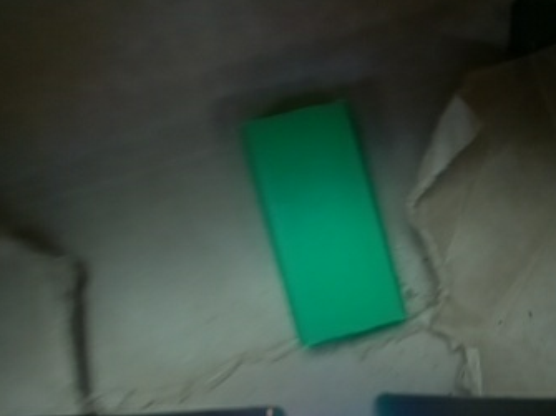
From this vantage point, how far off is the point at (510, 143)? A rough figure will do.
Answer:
0.16 m
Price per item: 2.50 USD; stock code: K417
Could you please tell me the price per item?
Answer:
The price per item is 2.50 USD.
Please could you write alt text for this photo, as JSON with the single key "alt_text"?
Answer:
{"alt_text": "A bright green rectangular object lying on a dull greyish surface, with a ragged-edged brownish sheet at the right."}
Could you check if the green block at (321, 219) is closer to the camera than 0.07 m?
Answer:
No
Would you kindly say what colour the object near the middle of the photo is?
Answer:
It is bright green.
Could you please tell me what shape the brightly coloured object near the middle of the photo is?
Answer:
It is a rectangle, longer than it is wide.
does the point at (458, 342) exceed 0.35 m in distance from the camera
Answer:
No
